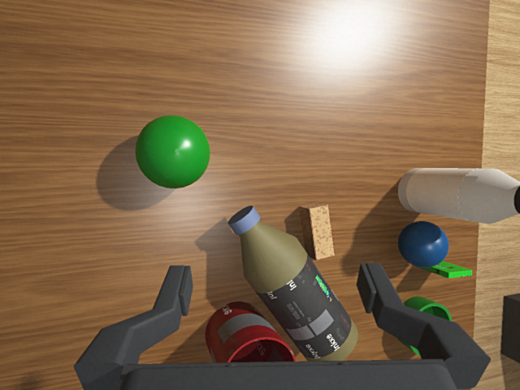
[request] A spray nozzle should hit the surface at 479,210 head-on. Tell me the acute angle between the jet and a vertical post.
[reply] 63°
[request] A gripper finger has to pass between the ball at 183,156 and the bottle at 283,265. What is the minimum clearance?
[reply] 0.053 m
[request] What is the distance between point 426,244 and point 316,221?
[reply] 0.135 m
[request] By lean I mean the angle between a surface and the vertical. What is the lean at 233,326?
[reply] 1°
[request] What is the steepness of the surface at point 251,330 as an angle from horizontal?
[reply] 89°
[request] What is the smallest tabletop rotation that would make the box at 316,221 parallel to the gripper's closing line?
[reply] 81°
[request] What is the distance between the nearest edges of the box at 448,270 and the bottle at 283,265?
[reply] 0.126 m
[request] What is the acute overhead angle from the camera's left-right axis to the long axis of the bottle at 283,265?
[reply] 55°
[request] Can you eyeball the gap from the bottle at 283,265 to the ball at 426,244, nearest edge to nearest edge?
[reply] 0.102 m
